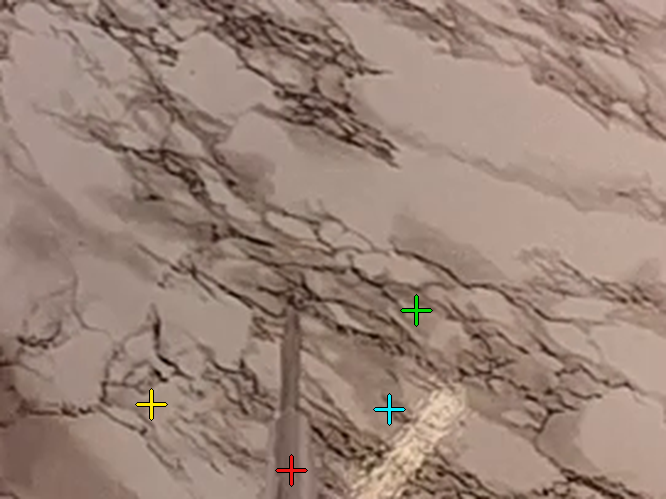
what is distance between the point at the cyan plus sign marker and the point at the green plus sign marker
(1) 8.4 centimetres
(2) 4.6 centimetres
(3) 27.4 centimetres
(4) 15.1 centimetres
(2) 4.6 centimetres
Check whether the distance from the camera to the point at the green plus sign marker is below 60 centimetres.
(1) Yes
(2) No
(1) Yes
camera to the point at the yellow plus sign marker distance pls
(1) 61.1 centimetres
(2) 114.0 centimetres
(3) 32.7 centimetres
(3) 32.7 centimetres
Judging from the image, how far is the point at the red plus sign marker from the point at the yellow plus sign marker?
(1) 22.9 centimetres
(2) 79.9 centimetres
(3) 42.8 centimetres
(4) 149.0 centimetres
(1) 22.9 centimetres
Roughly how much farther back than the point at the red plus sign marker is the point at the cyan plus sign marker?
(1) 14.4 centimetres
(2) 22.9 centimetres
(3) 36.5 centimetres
(2) 22.9 centimetres
